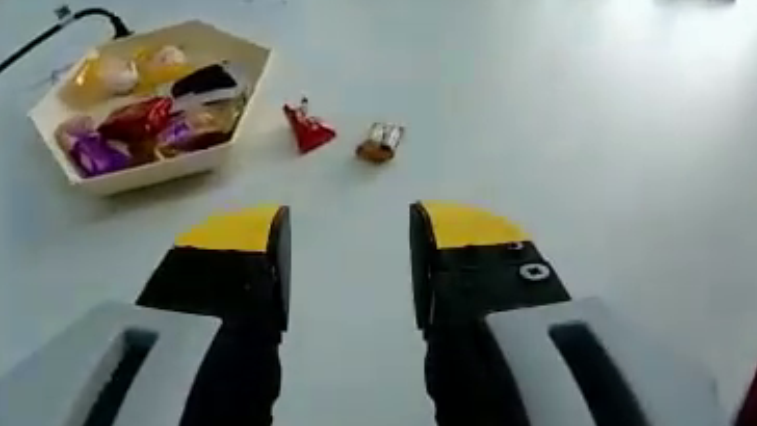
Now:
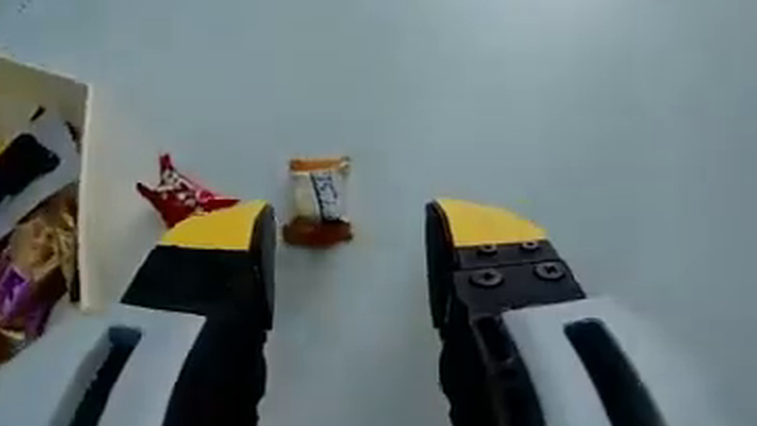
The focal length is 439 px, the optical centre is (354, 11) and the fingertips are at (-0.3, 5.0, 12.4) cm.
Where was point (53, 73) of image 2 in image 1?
[247, 41]
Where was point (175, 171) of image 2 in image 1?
[310, 106]
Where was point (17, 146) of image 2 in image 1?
[207, 70]
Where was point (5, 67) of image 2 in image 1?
[210, 31]
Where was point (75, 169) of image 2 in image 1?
[249, 90]
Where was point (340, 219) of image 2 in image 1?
[390, 147]
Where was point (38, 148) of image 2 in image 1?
[223, 74]
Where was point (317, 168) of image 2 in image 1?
[387, 126]
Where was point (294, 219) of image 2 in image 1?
[365, 141]
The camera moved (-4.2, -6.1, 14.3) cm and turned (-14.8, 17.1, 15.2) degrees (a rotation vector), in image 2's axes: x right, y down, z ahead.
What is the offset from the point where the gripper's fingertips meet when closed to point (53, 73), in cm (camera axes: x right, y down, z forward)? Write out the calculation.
In image 1: (247, 41)
Lens distortion: too large to triangulate
Estimated depth ~ 19.0 cm
Right of the camera ~ -15.9 cm
Down from the camera ~ 3.3 cm
Offset = (right, down, depth) - fingertips = (-15.9, 3.3, 19.0) - (-0.3, 5.0, 12.4) = (-15.6, -1.7, 6.6) cm
Would the fingertips close on that exact spot? no
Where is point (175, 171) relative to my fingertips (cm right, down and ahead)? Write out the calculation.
In image 1: (310, 106)
Lens distortion: too large to triangulate
Estimated depth ~ 17.2 cm
Right of the camera ~ -7.8 cm
Down from the camera ~ 7.0 cm
Offset = (right, down, depth) - fingertips = (-7.8, 7.0, 17.2) - (-0.3, 5.0, 12.4) = (-7.5, 2.0, 4.8) cm
Would the fingertips close on that exact spot? no
